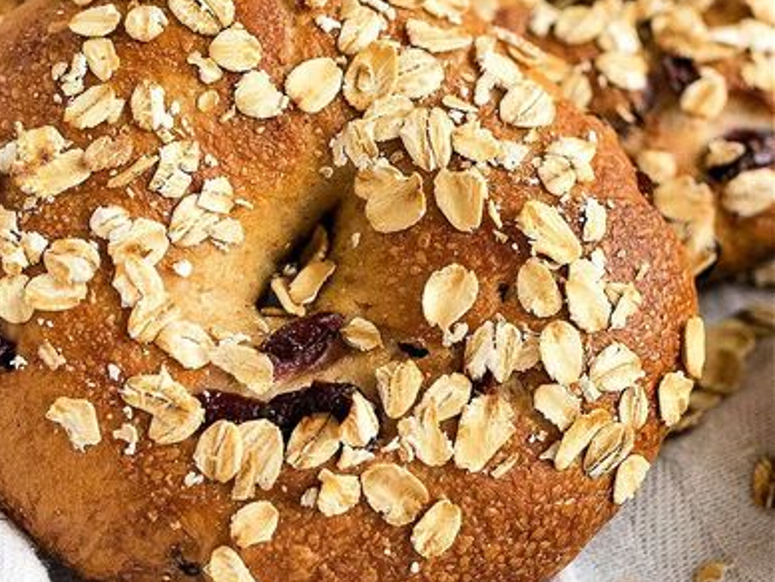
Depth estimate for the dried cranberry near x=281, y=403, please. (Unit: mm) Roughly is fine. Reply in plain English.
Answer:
The depth is 322 millimetres.
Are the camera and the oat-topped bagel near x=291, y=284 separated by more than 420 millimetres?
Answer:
No
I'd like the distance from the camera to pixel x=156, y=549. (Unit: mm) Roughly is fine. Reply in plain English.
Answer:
Estimated at 322 millimetres.
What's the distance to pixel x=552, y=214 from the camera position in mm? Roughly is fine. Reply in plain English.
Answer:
Its depth is about 329 millimetres.
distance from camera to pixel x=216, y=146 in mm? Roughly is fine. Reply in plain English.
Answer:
Roughly 330 millimetres from the viewpoint.
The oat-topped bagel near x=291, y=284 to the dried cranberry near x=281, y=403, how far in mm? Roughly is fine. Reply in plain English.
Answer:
It's about 17 millimetres.
